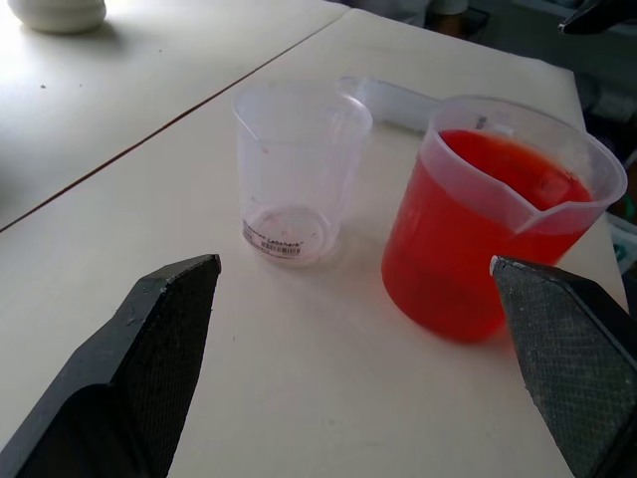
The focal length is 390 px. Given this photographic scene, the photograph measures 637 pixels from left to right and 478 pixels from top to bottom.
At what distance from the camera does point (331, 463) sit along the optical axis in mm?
159

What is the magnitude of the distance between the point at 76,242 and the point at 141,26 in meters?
0.352

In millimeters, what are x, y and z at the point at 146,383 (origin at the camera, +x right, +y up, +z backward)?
(-27, -23, -63)

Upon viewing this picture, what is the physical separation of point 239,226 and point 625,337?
0.706ft

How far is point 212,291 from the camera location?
97mm

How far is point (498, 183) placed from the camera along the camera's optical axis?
0.150 meters

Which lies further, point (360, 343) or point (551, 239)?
point (360, 343)

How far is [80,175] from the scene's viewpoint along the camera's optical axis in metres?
0.258

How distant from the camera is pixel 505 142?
8.42 inches

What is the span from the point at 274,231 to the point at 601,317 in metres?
0.169

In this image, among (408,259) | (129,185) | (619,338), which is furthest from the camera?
(129,185)

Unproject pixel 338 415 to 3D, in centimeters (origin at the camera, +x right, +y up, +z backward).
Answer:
(0.9, -7.7, -17.4)

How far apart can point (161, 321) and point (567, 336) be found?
72 mm

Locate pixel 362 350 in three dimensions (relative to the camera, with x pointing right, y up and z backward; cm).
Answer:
(2.3, -5.5, -20.2)

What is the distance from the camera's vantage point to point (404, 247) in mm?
199

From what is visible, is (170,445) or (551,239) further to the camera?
(551,239)

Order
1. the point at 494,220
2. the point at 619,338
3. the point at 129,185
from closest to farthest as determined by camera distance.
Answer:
the point at 619,338 → the point at 494,220 → the point at 129,185

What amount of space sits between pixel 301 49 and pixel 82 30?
243 millimetres

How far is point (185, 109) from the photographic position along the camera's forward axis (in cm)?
33.8

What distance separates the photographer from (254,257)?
0.235 m

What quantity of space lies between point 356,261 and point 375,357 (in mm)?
66

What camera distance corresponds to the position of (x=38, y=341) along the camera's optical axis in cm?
17.8

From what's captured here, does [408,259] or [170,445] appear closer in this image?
[170,445]
